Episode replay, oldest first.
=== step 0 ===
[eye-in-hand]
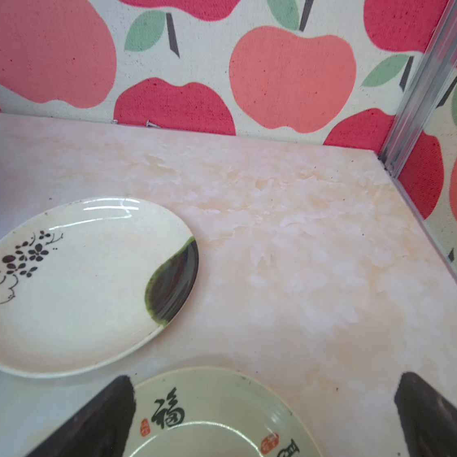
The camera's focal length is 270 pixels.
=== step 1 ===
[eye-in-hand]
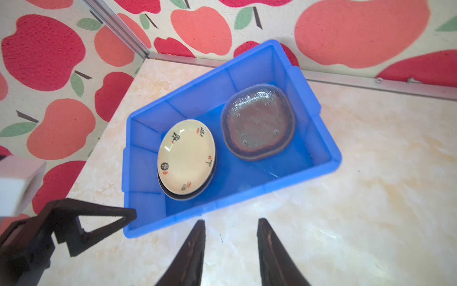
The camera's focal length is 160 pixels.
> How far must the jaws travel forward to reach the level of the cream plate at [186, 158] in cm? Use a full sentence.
To be level with the cream plate at [186, 158], the gripper must still advance 25.5 centimeters.
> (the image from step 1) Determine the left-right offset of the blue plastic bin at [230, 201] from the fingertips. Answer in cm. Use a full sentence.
The arm's lateral step to align the jaws with the blue plastic bin at [230, 201] is 0.1 centimeters to the right.
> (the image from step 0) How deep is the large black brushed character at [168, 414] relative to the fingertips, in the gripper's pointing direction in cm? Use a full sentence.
Looking down the gripper's axis, the fingertips are behind the large black brushed character at [168, 414] by 3.8 centimeters.
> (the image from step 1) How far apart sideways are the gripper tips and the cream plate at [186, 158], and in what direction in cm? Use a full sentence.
The lateral move that lines the hand up with the cream plate at [186, 158] is 10.1 centimeters to the left.
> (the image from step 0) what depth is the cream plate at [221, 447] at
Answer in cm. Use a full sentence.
The distance between the camera and the cream plate at [221, 447] comes out to 15.7 centimeters.
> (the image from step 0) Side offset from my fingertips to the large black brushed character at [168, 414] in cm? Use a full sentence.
The sideways correction needed to align the end effector with the large black brushed character at [168, 414] is 5.6 centimeters to the left.
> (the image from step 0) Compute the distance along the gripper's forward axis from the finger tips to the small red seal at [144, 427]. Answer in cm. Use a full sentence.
The approach depth from the fingertips to the small red seal at [144, 427] is about 3.1 centimeters.
